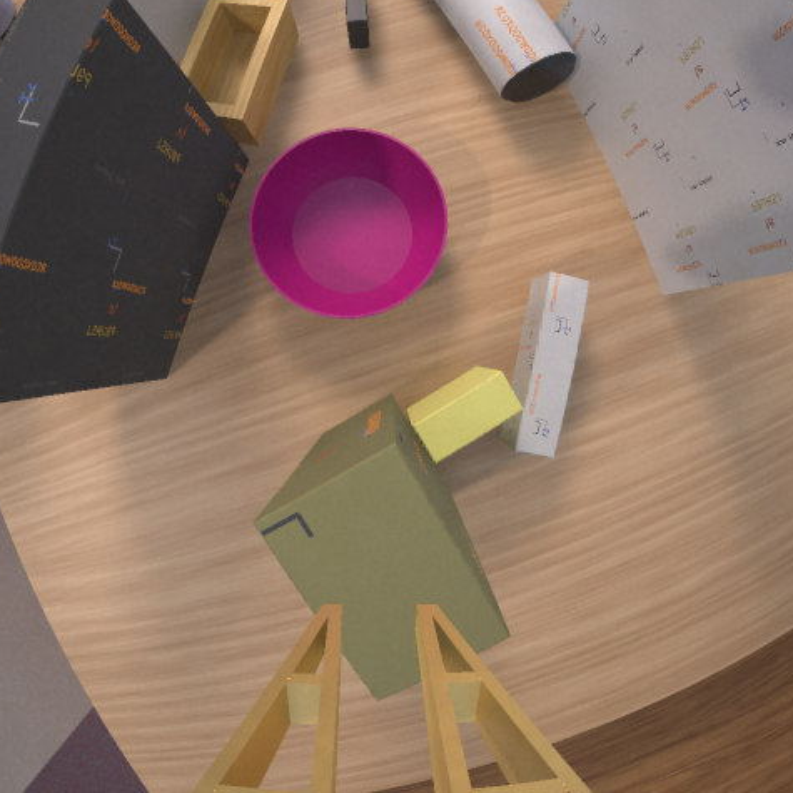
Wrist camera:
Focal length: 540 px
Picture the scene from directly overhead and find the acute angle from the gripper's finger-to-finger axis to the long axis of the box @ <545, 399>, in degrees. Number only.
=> 79
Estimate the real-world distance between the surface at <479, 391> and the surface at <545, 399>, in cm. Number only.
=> 5
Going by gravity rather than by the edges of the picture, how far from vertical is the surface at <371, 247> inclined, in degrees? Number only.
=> 90
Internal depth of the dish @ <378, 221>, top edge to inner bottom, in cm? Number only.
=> 4
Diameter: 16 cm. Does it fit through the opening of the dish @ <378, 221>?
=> Nope.
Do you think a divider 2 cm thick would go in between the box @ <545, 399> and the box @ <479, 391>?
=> Nope.
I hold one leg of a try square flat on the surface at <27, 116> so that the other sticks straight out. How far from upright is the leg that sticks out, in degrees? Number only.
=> 0
